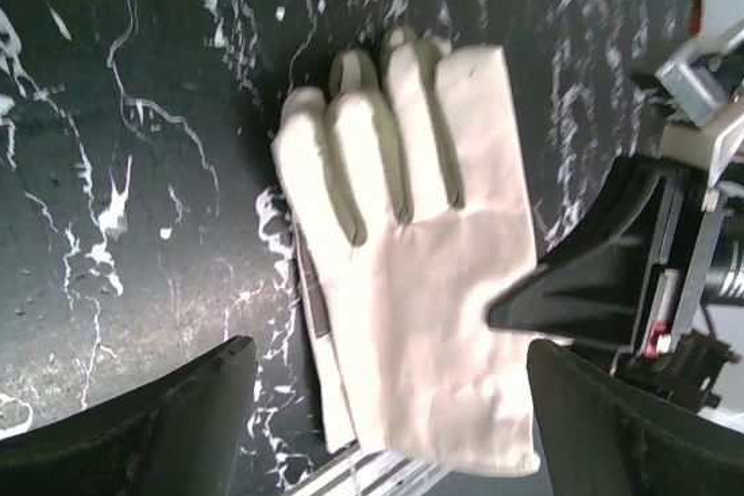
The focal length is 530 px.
Prompt: If we only count the gripper's forward direction, how far is the fabric @ [401, 181] from the fingertips? In centimetres, please.
Response: 15.3 cm

